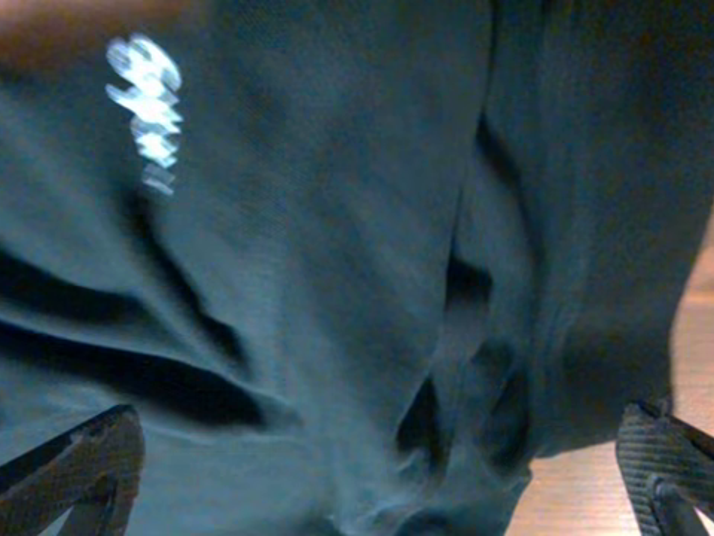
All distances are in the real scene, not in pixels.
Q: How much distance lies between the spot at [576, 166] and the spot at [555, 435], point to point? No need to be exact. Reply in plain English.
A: Around 11 centimetres, point to point.
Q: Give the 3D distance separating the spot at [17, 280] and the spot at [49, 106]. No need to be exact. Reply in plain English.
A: approx 6 centimetres
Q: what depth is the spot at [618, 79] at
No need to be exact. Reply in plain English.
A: The depth is 14 centimetres.
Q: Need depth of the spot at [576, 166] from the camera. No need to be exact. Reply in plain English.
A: I'd estimate 15 centimetres.
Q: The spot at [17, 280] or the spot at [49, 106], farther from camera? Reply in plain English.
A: That would be the spot at [17, 280].
